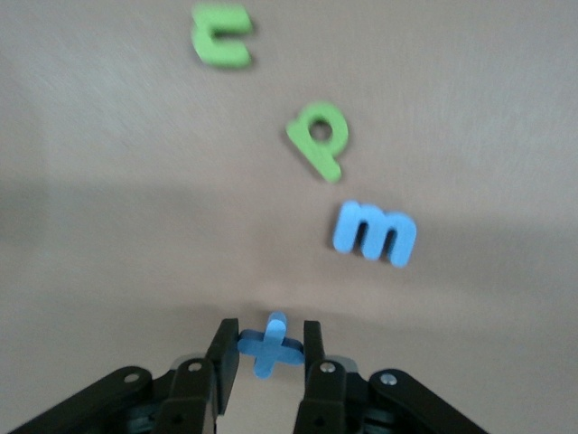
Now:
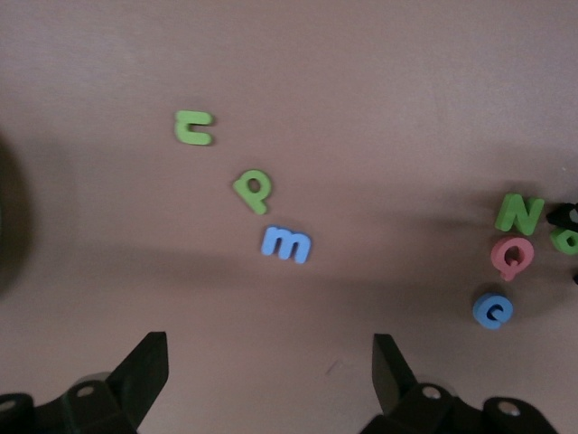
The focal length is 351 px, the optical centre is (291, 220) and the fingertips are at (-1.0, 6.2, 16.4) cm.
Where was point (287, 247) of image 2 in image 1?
[377, 238]
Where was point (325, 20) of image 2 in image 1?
out of view
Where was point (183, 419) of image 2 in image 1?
out of view
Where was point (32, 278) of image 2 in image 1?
out of view
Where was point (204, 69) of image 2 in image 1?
out of view
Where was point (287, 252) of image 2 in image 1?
[377, 247]
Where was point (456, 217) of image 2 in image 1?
out of view
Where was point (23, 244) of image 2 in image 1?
out of view
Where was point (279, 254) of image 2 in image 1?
[364, 251]
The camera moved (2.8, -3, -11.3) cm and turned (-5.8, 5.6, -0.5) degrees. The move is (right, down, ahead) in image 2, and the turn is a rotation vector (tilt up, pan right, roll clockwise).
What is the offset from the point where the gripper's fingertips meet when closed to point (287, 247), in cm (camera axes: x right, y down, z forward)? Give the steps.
In image 1: (377, 238)
Lens distortion: small
Corrected for the turn = (377, 238) rotated by (5.8, -5.6, 0.5) degrees = (341, 203)
Shift in x = 341 − 287 = 54 px
Pixels from centre = 341 − 291 = 50 px
Depth = (focal length × move right − pixels from centre × move ahead) ÷ shift = (351 × 2.8 − 50 × (-11.3)) ÷ 54 = (982.8 − (-565)) ÷ 54 = 1547.8 ÷ 54 = 28.7 cm
Right of the camera = (x − centre x) × depth ÷ focal length = (287 − 291) × 28.7 ÷ 351 = -0.3 cm
Down from the camera = (y − centre y) × depth ÷ focal length = (247 − 220) × 28.7 ÷ 351 = 2.2 cm
From the fingertips = (right, down, depth) − fingertips = (-0.3, 2.2, 28.7) − (-1.0, 6.2, 16.4) = (0.7, -4.0, 12.3) cm
If I closed now, would that point be between the fingertips? no
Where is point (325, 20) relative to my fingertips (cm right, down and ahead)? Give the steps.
In image 1: out of view, so can't triangulate
Depth ≈ 24.4 cm
Right of the camera ≈ 2.4 cm
Down from the camera ≈ -14.1 cm
From the fingertips = (right, down, depth) − fingertips = (2.4, -14.1, 24.4) − (-1.0, 6.2, 16.4) = (3.4, -20.3, 8.0) cm
If I closed now, would that point be between the fingertips? no
